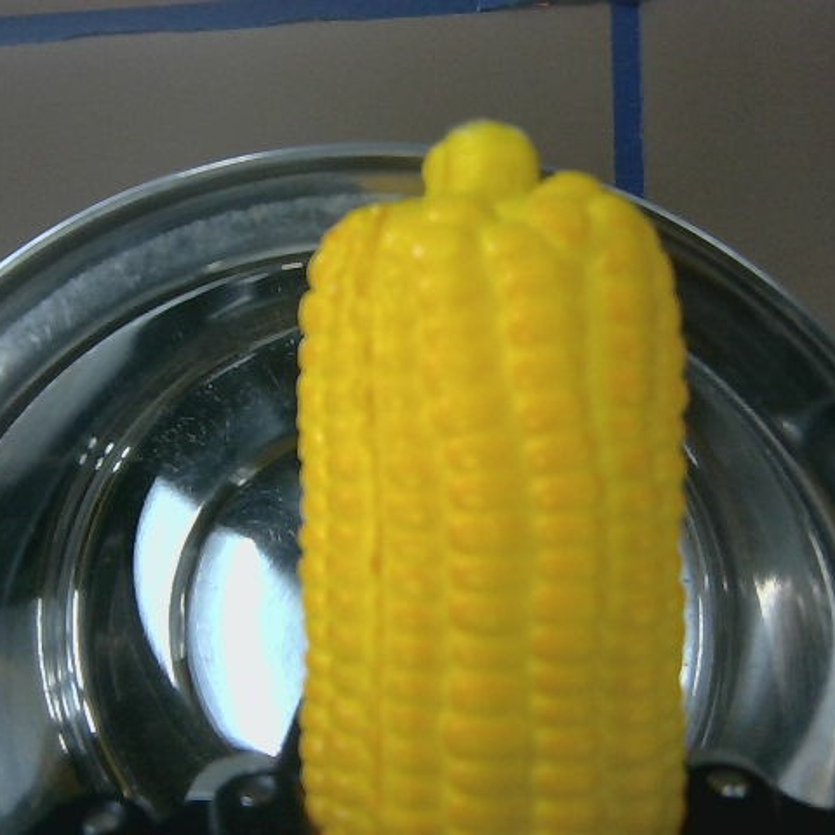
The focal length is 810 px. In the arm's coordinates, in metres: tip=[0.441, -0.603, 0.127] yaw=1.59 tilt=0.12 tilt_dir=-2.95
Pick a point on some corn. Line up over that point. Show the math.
Corn: pixel (491, 390)
Spot straight below the gripper: (441, 588)
Error right in the image ≈ 0.003 m
Error up in the image ≈ 0.061 m
Image right, in the arm's axes = (cos(yaw), sin(yaw)) = (cos(1.59), sin(1.59)) = (-0.019, 1.000)
Image up, in the arm's axes = (-sin(yaw), cos(yaw)) = (-1.000, -0.019)
Move = error right × image right + error up × image up = 0.003 × (-0.019, 1.000) + 0.061 × (-1.000, -0.019) = (-0.061, 0.002) m
New position = tip + move = (0.441, -0.603) + (-0.061, 0.002) = (0.380, -0.601) m
Length of the move = √((-0.061)² + 0.002²) = 0.061 m
Lined up to begin with (within 0.02 m)? 0.061 ≥ 0.02, so no
